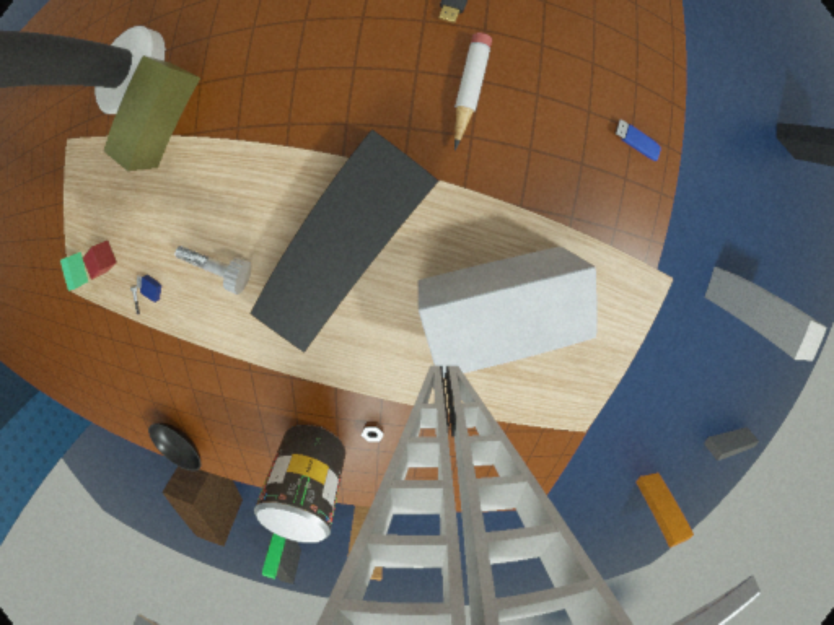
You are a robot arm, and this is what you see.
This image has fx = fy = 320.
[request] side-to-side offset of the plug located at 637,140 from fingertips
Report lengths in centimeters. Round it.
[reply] Right by 17 centimeters.
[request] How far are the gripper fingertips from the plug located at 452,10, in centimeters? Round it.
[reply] 24 centimeters.
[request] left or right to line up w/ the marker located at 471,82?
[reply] Right.
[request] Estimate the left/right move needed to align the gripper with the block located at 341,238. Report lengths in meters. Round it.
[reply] Left by 0.06 meters.
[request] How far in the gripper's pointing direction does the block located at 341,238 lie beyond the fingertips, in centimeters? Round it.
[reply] 10 centimeters.
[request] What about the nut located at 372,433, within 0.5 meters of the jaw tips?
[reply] Yes.
